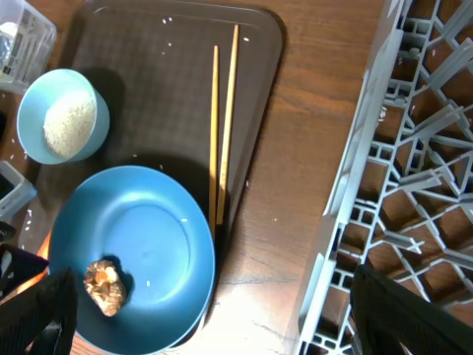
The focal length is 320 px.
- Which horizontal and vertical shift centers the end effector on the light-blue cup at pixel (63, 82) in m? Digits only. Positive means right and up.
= -0.202, +0.010
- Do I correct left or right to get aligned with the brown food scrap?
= left
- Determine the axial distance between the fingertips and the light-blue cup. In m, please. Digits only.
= 0.354
